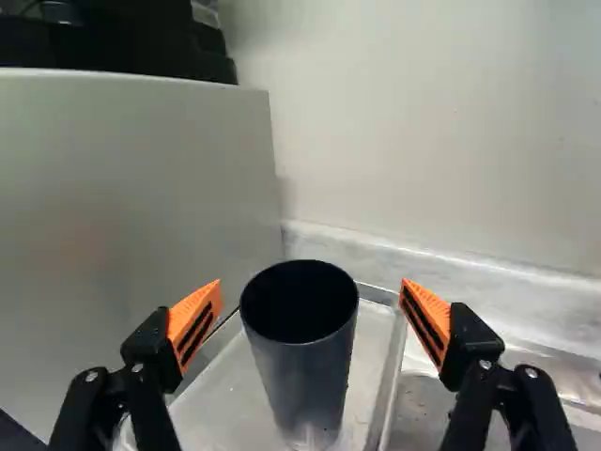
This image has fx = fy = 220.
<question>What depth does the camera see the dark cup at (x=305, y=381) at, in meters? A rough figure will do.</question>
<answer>0.15 meters</answer>
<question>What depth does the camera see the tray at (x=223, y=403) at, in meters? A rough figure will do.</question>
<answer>0.25 meters</answer>
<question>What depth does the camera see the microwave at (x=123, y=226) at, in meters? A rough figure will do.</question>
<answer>0.18 meters</answer>
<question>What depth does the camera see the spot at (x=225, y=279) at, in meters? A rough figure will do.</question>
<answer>0.31 meters</answer>
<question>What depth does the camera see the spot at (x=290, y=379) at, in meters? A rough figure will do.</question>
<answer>0.15 meters</answer>
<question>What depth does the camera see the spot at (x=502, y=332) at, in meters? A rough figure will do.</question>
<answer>0.33 meters</answer>
